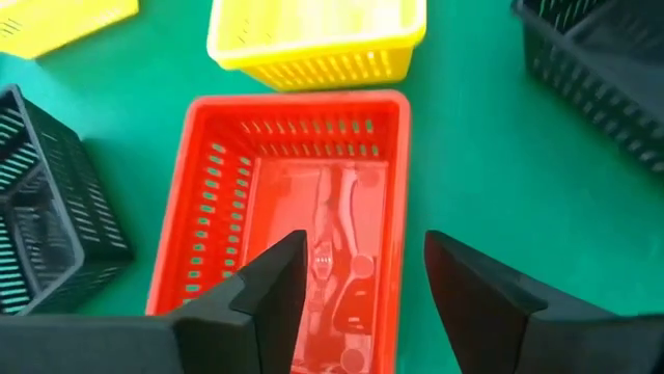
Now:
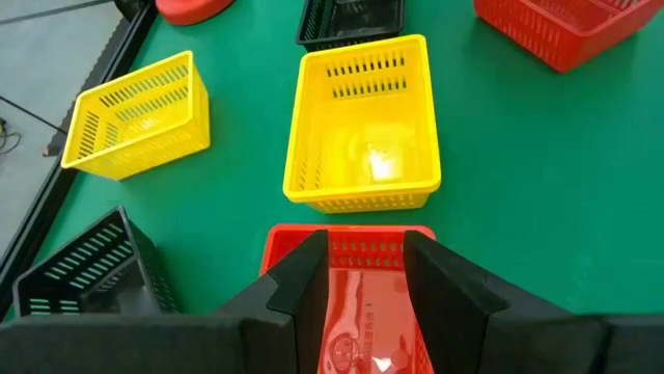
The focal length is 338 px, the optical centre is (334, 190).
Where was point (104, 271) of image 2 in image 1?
[23, 169]
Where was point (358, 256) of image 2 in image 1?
[316, 141]
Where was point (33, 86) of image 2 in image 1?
out of view
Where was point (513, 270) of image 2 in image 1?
[515, 159]
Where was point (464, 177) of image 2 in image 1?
[464, 38]
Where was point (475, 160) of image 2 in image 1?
[481, 14]
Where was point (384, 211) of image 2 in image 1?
[355, 86]
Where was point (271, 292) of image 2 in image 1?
on the gripper
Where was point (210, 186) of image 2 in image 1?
[142, 63]
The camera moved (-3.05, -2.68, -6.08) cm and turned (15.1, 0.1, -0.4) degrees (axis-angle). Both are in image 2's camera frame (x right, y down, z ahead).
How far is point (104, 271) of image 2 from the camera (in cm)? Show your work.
Same point in image 1: (23, 169)
Lens distortion: small
Corrected for the turn = (23, 169) rotated by (-15.1, -0.1, 0.4) degrees = (16, 257)
Shift in x = 16 − 104 = -88 px
Pixels from centre = 16 − 334 = -318 px
Depth = (focal length × move right − pixels from centre × move ahead) / shift = (338 × (-3.05) − (-318) × (-6.08)) / (-88) = (-1030.9 − 1933.44) / (-88) = -2964.34 / (-88) = 33.7 cm
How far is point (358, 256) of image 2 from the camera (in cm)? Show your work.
Same point in image 1: (316, 141)
Lens distortion: small
Corrected for the turn = (316, 141) rotated by (-15.1, -0.1, 0.4) degrees = (315, 230)
Shift in x = 315 − 358 = -43 px
Pixels from centre = 315 − 334 = -19 px
Depth = (focal length × move right − pixels from centre × move ahead) / shift = (338 × (-3.05) − (-19) × (-6.08)) / (-43) = (-1030.9 − 115.52) / (-43) = -1146.42 / (-43) = 26.7 cm
